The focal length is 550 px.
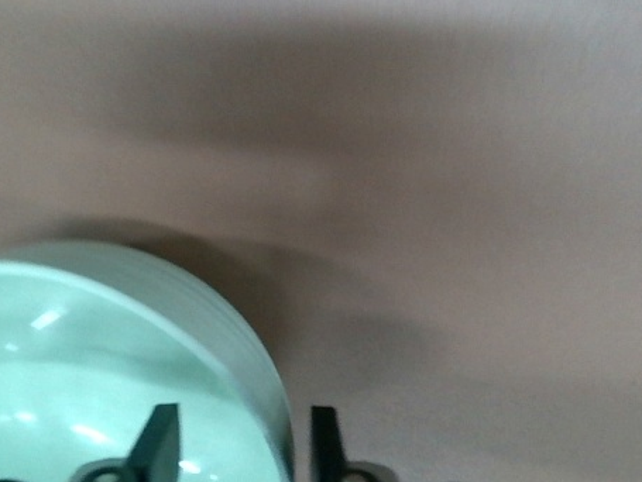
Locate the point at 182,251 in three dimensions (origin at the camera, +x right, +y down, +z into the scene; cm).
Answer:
(-4.7, 0.4, 18.2)

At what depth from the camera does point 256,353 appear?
0.158 m

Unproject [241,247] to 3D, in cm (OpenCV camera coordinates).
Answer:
(-2.6, 0.2, 17.8)

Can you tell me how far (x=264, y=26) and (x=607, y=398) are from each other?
155 millimetres

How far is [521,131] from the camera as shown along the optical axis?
150 millimetres

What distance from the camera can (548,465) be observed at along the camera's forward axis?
19.2 centimetres

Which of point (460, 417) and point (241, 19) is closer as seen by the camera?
point (241, 19)

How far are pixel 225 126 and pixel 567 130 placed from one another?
0.095m

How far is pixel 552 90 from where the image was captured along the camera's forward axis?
14.5 centimetres

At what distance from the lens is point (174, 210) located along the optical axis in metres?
0.177

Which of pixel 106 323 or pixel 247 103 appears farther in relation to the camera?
pixel 106 323

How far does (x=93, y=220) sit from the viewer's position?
0.601ft

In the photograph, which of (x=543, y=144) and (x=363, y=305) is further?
(x=363, y=305)

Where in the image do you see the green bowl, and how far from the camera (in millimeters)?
(11, 378), 191 millimeters

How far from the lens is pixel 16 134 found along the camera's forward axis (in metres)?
0.175

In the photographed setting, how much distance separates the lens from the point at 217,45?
153 millimetres

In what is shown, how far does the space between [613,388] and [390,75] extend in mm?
119

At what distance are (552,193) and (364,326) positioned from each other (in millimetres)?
70
